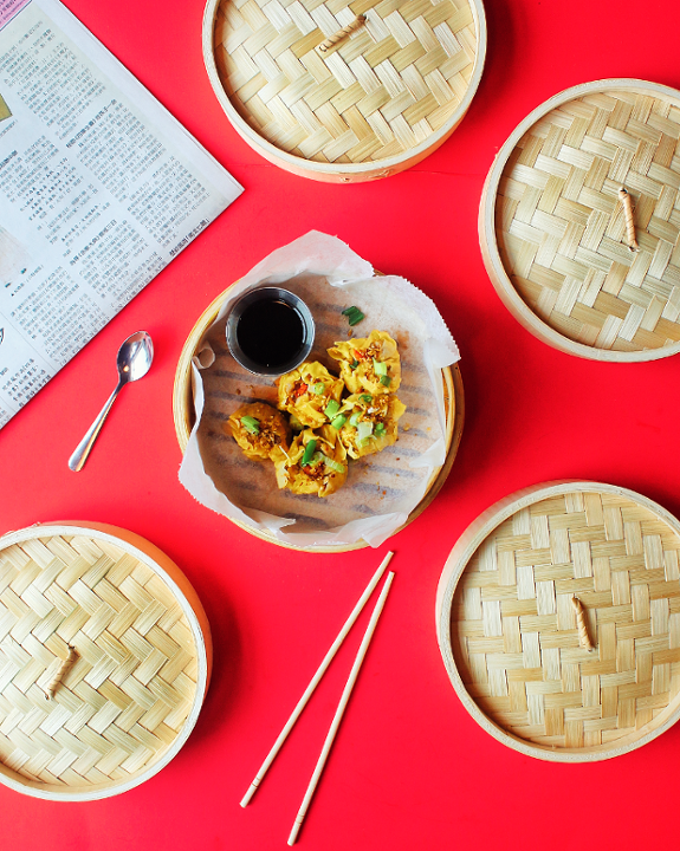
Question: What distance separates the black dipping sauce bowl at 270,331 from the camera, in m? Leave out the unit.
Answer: 0.545

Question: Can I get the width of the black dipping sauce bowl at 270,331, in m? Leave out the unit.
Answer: 0.068

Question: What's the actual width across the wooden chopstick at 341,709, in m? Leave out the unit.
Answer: 0.006

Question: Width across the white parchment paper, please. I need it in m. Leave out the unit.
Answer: 0.220

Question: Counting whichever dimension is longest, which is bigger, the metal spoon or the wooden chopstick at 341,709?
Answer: wooden chopstick

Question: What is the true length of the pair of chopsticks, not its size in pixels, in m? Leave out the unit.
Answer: 0.256

